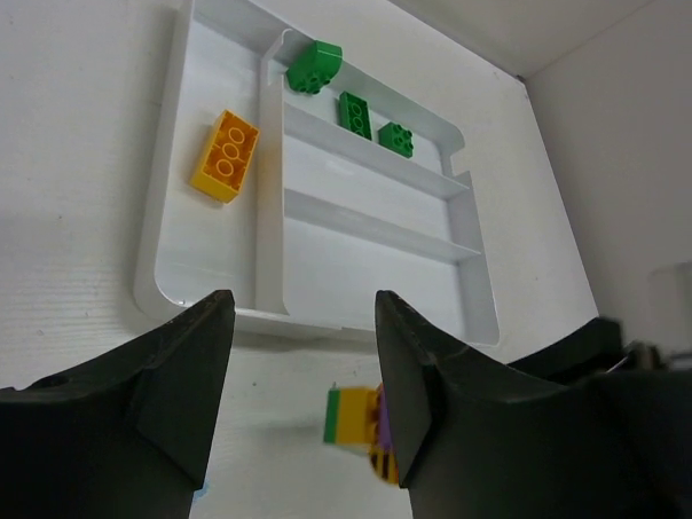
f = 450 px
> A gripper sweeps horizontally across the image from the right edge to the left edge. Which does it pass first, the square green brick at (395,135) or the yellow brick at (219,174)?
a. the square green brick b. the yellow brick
a
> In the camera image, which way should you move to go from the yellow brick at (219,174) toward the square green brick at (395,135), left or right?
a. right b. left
a
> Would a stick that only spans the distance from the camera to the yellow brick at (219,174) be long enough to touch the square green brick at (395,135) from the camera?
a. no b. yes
a
